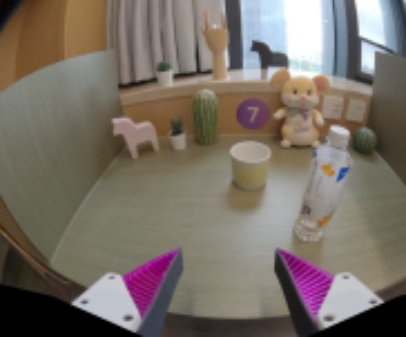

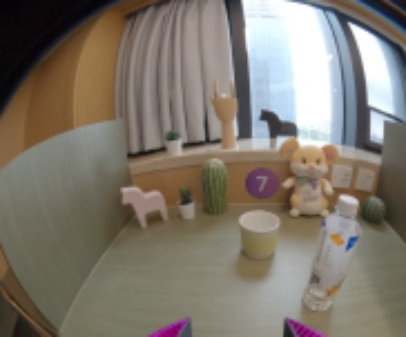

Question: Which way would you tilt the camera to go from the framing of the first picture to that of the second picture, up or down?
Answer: Up.

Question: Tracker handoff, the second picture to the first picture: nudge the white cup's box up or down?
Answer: Up.

